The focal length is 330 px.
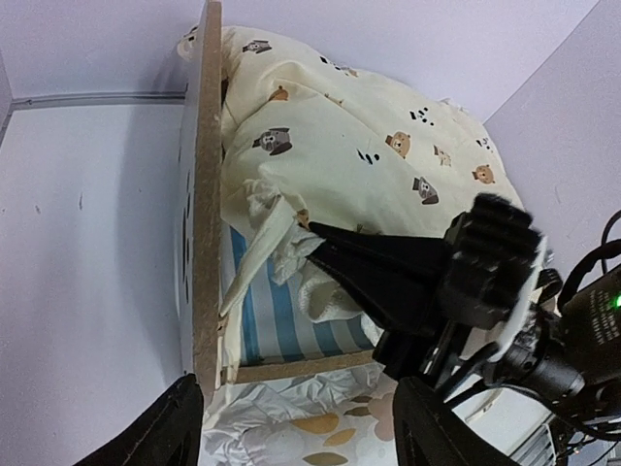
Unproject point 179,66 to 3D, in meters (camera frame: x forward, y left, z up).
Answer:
(0.484, 0.205, 0.271)

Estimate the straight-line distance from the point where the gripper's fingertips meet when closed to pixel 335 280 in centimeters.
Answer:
9.7

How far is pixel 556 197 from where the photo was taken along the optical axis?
2.214ft

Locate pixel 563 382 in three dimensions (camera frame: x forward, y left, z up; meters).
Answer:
(0.139, -0.157, -0.093)

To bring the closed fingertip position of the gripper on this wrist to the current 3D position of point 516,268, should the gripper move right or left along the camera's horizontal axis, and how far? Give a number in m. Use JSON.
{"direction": "right", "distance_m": 0.062}

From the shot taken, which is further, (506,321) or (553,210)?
(553,210)

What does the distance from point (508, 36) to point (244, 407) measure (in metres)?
0.85

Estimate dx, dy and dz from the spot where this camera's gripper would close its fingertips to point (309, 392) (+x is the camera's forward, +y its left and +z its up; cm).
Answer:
(26.4, -1.0, -14.1)

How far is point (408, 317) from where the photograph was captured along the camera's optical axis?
154 millimetres

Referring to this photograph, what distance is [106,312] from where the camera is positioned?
31.7cm

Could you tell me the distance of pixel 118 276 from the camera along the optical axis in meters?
0.34

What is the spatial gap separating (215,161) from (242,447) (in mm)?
273

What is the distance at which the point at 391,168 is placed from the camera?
267 millimetres

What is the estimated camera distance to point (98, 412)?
0.859ft

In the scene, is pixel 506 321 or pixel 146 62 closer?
pixel 506 321

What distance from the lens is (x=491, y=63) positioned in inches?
24.80

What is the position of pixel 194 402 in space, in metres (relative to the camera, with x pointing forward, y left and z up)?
(0.082, 0.030, -0.050)

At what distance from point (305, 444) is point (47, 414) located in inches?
10.73

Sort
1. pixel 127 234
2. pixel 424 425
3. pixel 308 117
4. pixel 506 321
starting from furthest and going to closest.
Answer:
pixel 127 234 > pixel 308 117 > pixel 506 321 > pixel 424 425

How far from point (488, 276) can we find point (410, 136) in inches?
11.60

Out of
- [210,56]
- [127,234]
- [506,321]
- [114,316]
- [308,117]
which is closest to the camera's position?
[506,321]

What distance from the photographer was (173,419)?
0.07m

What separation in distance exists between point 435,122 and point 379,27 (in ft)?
0.83

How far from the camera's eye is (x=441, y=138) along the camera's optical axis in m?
0.38

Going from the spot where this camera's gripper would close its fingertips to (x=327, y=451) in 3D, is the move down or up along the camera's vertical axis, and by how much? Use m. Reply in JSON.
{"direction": "down", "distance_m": 0.161}

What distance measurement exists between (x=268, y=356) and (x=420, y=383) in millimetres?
214
